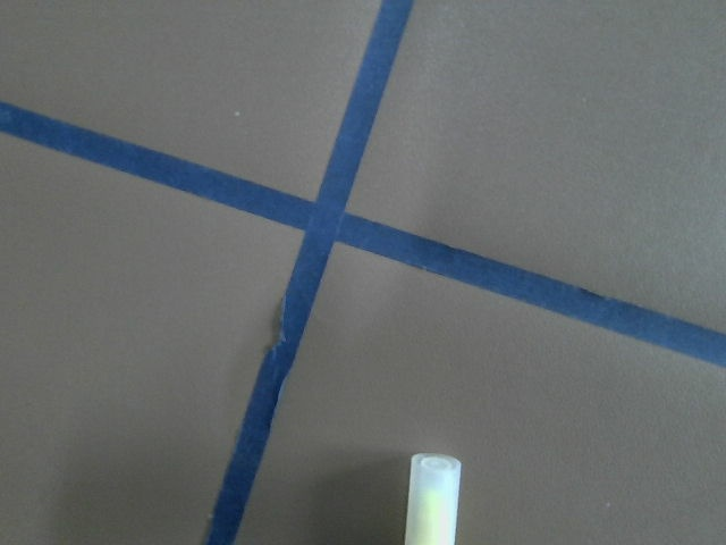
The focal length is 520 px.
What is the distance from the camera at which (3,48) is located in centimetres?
18.2

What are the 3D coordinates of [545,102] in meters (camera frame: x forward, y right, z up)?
(0.171, 0.059, 0.055)

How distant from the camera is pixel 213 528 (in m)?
0.177

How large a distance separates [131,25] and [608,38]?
16.0cm

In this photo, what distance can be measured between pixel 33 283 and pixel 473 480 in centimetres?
16.4

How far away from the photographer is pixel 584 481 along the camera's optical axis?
170mm

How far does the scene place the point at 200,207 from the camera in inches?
7.00

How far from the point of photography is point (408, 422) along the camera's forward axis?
17.4cm

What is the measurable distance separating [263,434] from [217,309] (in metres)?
0.045

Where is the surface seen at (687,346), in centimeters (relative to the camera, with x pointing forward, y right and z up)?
(16.9, 10.4, -2.5)

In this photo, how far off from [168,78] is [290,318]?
0.092m

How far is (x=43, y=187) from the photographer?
18.1 centimetres

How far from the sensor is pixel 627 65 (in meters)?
0.169

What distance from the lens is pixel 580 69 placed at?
17.0 centimetres

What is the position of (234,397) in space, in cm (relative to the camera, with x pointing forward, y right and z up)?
(17.7, -4.4, -4.3)

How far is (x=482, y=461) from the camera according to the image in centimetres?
17.2

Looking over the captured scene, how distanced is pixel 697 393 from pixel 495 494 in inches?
2.86

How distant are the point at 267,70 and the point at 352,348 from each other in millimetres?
97
